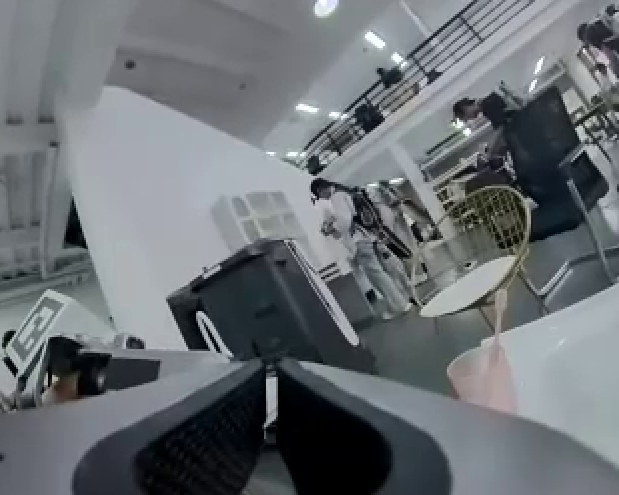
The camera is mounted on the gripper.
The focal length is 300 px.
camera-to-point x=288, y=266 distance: 1.59 meters
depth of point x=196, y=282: 1.51 meters
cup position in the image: x=482, y=378
